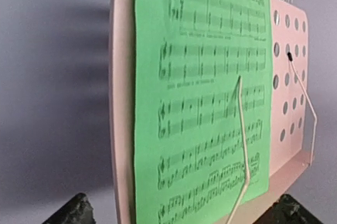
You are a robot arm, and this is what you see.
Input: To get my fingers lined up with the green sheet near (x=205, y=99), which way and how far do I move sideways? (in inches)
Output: Best guess: 0.7 inches to the right.
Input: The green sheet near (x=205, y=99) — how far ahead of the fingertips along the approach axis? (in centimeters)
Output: Something like 13.0 centimeters.
